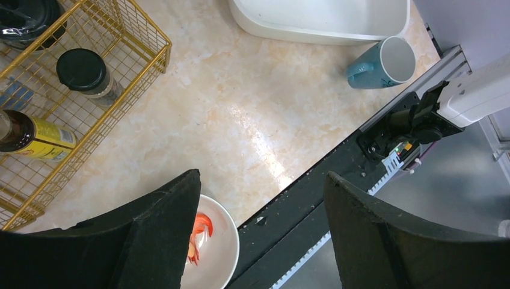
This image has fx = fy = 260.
Please estimate how far the blue mug handle lies ahead of the gripper tips along its pointing axis. [cm] Reply in plain English.
=> 31.1 cm.
How distant is the small bowl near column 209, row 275 from the gripper fingertips? [cm] Reply in plain English.
=> My estimate: 28.8 cm.
Is the blue mug handle located on the left relative to the gripper in this image? (yes/no)
=> no
